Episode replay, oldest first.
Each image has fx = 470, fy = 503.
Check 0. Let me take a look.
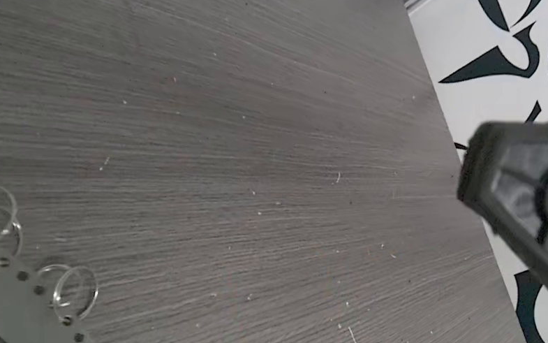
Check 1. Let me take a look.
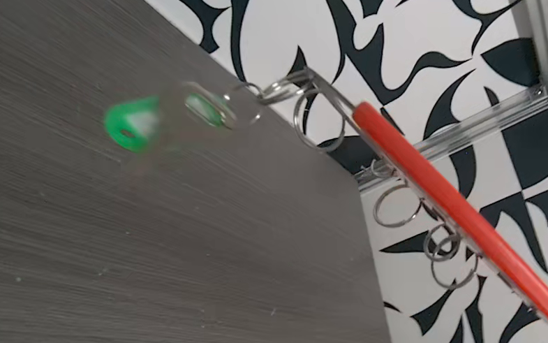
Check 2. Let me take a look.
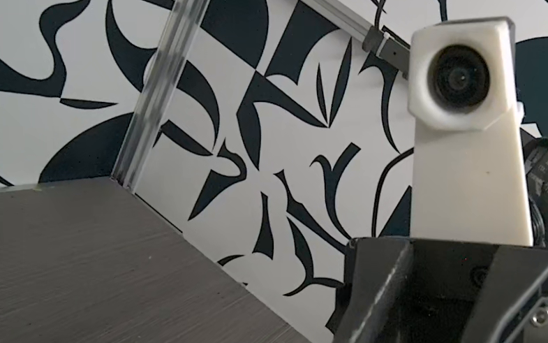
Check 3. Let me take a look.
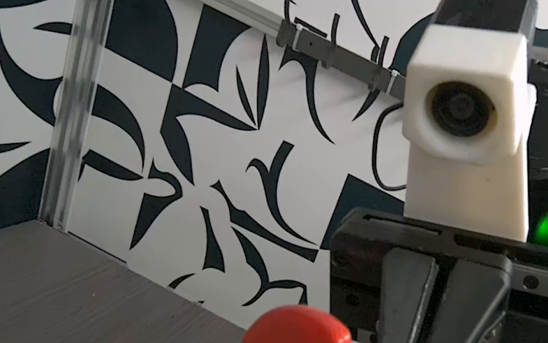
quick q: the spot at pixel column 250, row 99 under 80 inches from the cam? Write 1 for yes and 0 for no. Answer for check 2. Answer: 1
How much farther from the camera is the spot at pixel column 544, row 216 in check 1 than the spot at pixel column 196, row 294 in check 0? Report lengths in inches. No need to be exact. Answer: 18 inches
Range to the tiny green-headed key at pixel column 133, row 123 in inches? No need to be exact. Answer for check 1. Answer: 19 inches
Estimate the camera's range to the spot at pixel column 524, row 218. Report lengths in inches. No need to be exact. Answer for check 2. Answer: 6 inches
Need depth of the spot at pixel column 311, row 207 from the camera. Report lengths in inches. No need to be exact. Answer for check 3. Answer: 32 inches
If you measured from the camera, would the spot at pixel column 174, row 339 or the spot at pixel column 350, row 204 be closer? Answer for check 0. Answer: the spot at pixel column 174, row 339
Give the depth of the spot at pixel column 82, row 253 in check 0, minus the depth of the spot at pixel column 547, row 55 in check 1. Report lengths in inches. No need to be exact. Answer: -18 inches
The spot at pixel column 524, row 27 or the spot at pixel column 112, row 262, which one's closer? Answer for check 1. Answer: the spot at pixel column 112, row 262
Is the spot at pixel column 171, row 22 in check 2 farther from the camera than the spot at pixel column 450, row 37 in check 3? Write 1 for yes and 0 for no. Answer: 1
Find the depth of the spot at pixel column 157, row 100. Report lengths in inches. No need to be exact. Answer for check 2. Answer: 38 inches
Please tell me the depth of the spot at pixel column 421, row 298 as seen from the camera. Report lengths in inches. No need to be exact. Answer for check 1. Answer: 33 inches
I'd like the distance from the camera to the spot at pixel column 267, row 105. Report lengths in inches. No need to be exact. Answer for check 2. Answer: 34 inches
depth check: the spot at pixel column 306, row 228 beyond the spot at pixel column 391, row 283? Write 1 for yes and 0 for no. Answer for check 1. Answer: 0
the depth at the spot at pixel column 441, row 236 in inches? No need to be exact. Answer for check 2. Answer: 7 inches
